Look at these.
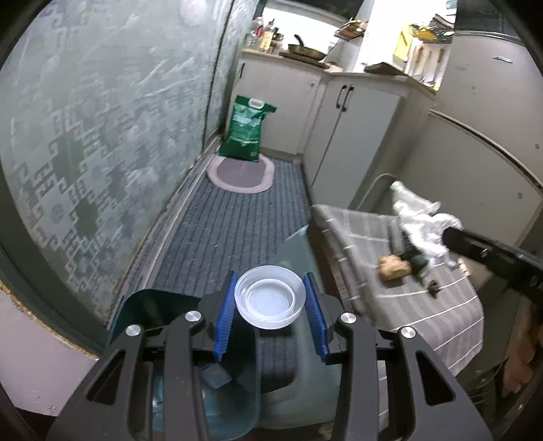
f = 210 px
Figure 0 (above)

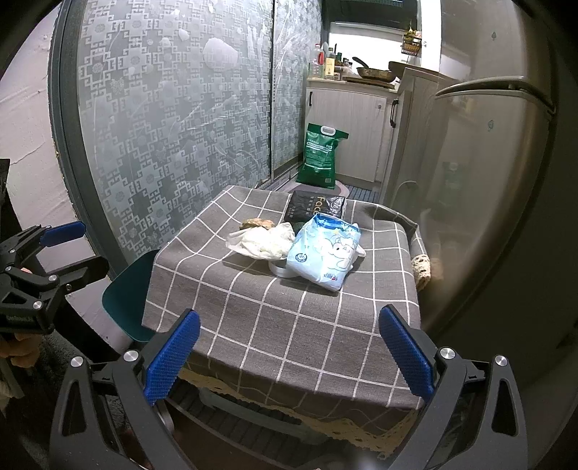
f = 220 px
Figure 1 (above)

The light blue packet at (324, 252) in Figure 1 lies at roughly 213 millimetres from the camera.
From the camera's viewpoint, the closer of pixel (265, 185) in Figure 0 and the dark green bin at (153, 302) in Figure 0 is the dark green bin at (153, 302) in Figure 0.
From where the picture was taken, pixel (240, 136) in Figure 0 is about 1229 millimetres away.
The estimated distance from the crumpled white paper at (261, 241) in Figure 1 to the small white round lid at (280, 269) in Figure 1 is 36 millimetres.
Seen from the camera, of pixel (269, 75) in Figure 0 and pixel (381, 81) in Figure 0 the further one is pixel (269, 75) in Figure 0.
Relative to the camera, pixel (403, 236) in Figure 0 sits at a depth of 231 millimetres.
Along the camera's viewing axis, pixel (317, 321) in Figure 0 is 82 millimetres out.
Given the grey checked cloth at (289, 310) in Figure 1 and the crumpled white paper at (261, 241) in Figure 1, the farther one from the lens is the crumpled white paper.
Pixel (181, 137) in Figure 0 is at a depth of 634 millimetres.
